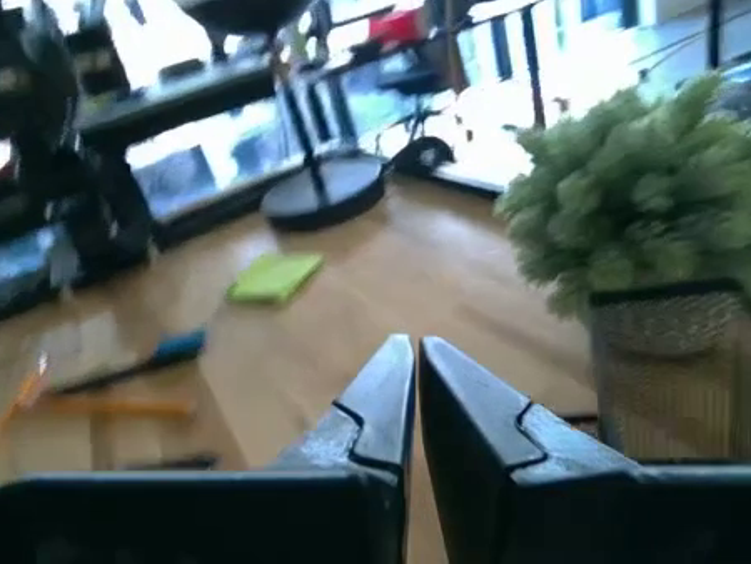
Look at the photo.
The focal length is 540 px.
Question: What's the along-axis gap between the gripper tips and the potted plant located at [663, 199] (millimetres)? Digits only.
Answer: 146

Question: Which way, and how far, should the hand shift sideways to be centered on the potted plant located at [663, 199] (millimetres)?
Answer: right 124

